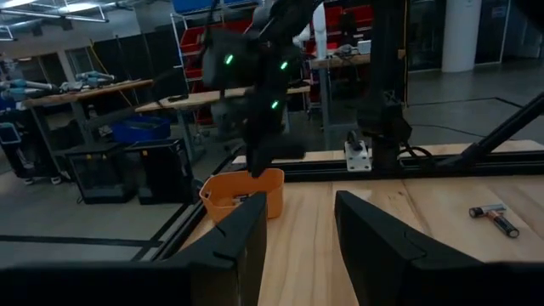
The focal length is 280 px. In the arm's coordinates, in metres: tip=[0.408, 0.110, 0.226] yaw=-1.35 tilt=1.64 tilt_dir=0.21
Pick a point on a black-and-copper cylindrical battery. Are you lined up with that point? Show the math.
Black-and-copper cylindrical battery: pixel (497, 218)
Going straight down, the gripper lands: below the image
Gap right in the image ≈ 0.297 m
Gap up in the image ≈ 0.262 m
Image right, in the arm's axes = (cos(yaw), sin(yaw)) = (cos(-1.35), sin(-1.35)) = (0.219, -0.976)
Image up, in the arm's axes = (-sin(yaw), cos(yaw)) = (0.976, 0.219)
Move = gap right · image right + gap up · image up = 0.297 · (0.219, -0.976) + 0.262 · (0.976, 0.219) = (0.321, -0.232) m
New position = tip + move = (0.408, 0.110) + (0.321, -0.232) = (0.729, -0.122) m
Length of the move = √(0.321² + (-0.232)²) = 0.396 m
Lined up (within 0.02 m)? 0.396 ≥ 0.02, so no
